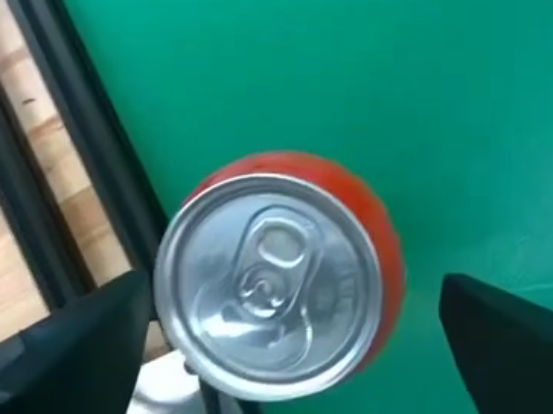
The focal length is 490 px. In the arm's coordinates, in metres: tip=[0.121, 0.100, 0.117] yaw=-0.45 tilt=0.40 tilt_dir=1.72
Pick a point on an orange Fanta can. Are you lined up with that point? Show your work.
Orange Fanta can: at (282, 294)
Spot straight below the gripper: (298, 289)
Gap right in the image ≈ -0.004 m
Gap up in the image ≈ -0.002 m
Image right, in the arm's axes = (cos(yaw), sin(yaw)) = (cos(-0.45), sin(-0.45)) = (0.900, -0.435)
Image up, in the arm's axes = (-sin(yaw), cos(yaw)) = (0.435, 0.900)
Move = gap right × image right + gap up × image up = -0.004 × (0.900, -0.435) + (-0.002) × (0.435, 0.900) = (-0.004, 0.000) m
Target = tip + move = (0.121, 0.100) + (-0.004, 0.000) = (0.117, 0.100) m
Distance to move = √((-0.004)² + 0.000²) = 0.004 m
Lined up (within 0.02 m)? 0.004 < 0.02, so yes
